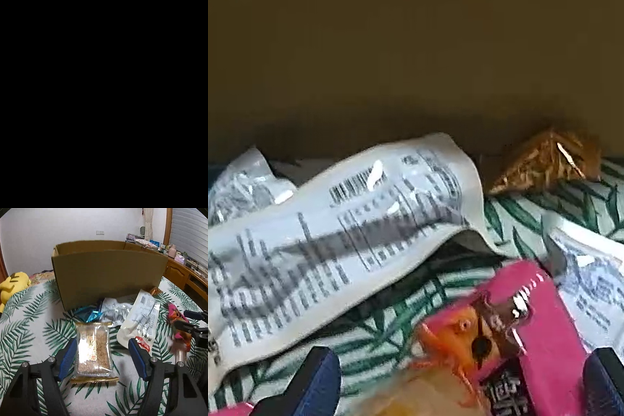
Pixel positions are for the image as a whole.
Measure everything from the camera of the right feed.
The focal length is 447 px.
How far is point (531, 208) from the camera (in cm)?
20.4
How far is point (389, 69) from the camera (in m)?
0.20
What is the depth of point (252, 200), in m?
0.19
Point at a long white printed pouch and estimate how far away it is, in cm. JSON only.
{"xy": [300, 259], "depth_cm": 16.5}
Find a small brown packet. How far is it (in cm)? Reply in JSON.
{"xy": [550, 164], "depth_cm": 19.5}
